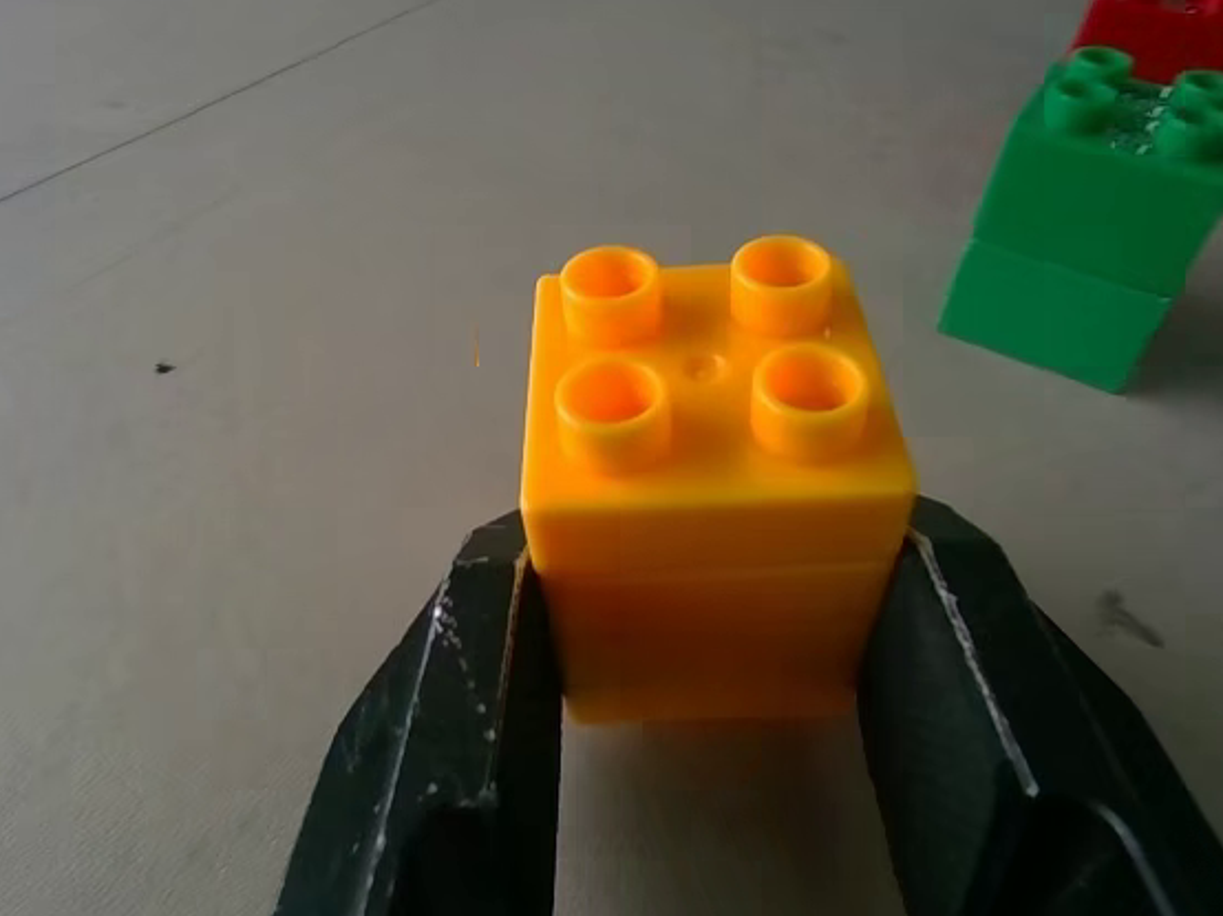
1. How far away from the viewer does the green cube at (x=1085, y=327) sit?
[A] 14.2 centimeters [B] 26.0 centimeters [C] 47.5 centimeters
A
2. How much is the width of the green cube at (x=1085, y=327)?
1.7 centimeters.
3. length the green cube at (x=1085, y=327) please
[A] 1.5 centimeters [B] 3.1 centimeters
B
